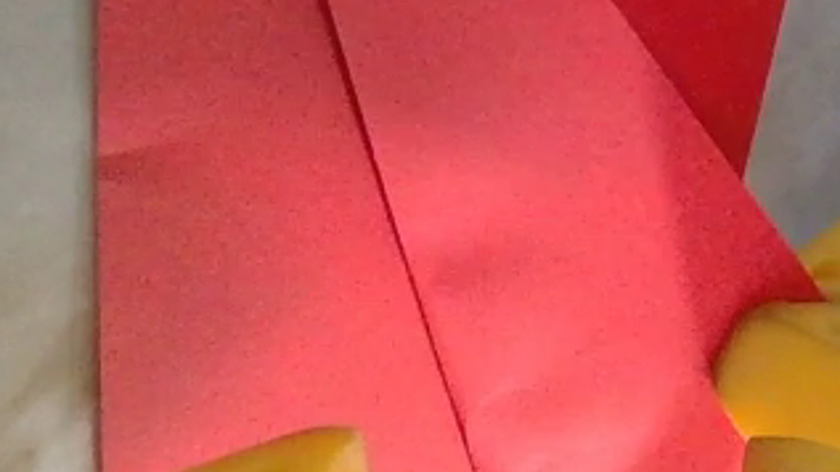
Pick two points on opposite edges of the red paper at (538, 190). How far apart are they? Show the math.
True size ≈ 3.9 cm
Endpoints: (401, 236), (706, 136)
Size in the image = √((706 - 401)² + (236 - 136)²) = 321 px
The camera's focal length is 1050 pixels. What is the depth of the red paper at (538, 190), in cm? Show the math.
Distance from the camera = focal length · true size / size in the image = 1050 · 3.9 / 321 = 12.8 cm
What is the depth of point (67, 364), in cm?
9.0
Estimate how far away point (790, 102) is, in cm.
17.3
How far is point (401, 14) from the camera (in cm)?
10.2
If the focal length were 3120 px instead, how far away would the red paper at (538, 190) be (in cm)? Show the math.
Distance from the camera = focal length · true size / size in the image = 3120 · 3.9 / 321 = 37.9 cm
